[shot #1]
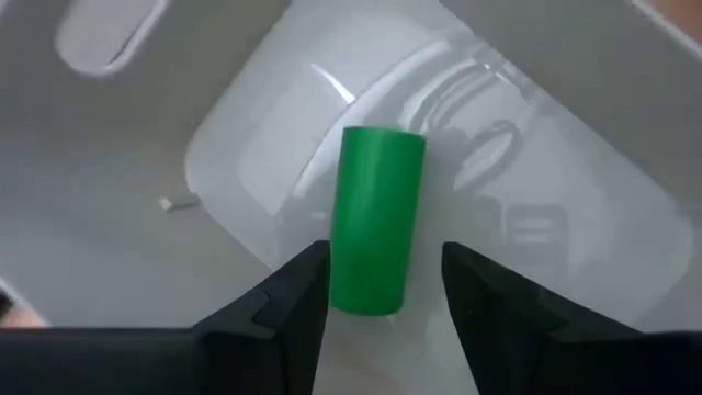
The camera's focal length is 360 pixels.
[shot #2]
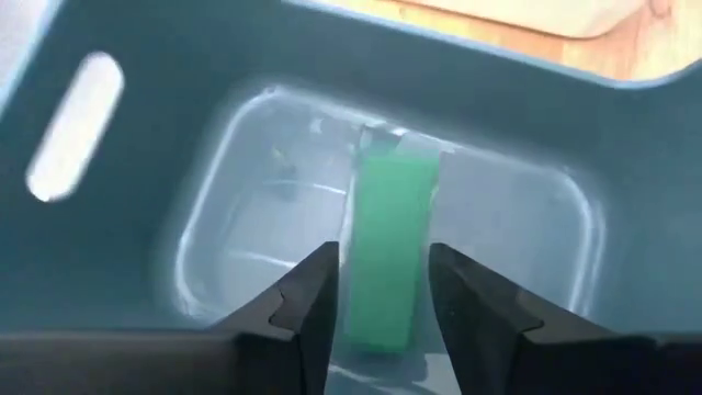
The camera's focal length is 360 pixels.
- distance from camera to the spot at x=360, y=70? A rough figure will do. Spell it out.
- fourteen centimetres
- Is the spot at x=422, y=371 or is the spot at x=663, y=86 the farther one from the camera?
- the spot at x=422, y=371
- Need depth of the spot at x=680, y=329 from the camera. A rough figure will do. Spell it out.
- eleven centimetres
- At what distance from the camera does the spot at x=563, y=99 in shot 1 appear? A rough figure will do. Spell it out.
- thirteen centimetres
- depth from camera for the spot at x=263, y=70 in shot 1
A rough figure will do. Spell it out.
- fifteen centimetres
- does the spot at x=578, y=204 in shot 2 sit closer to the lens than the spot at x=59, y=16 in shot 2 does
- no
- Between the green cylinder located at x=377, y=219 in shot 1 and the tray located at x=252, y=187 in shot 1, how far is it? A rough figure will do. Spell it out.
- six centimetres
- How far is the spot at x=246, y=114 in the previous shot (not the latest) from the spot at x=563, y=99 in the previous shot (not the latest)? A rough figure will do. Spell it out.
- twelve centimetres
